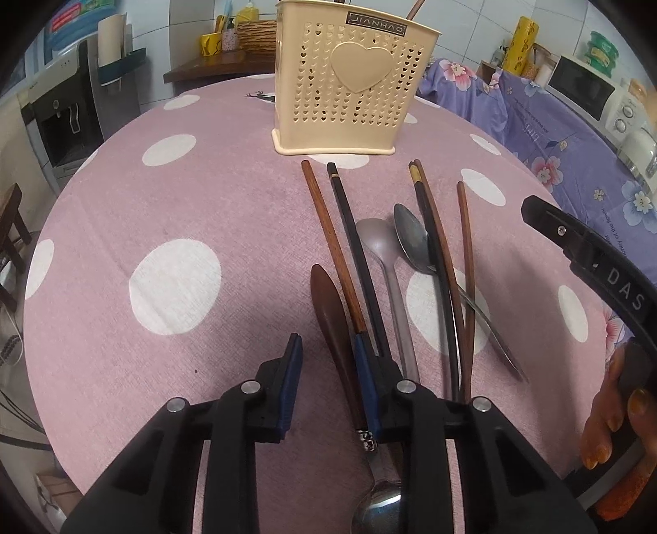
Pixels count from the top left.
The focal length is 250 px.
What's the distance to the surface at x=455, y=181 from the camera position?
24.7 centimetres
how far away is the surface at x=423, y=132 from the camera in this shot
31.5 centimetres
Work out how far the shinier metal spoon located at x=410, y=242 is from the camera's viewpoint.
16.4 centimetres
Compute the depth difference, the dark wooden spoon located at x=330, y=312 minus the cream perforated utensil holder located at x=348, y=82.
-3.7 centimetres
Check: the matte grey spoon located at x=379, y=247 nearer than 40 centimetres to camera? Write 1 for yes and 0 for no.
1
